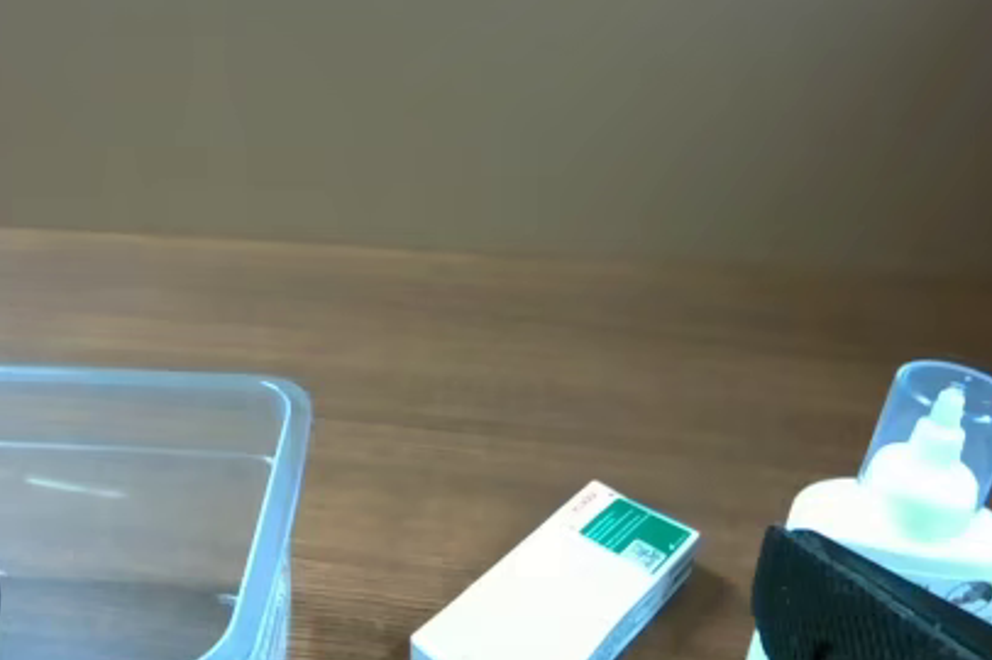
forward gap from the gripper tips along the tool axis to the bottle at x=905, y=514: 10.4 centimetres
the box at x=519, y=644 depth (from camera): 27.4 centimetres
sideways offset of the box at x=519, y=644 from fingertips: 4.2 centimetres to the right
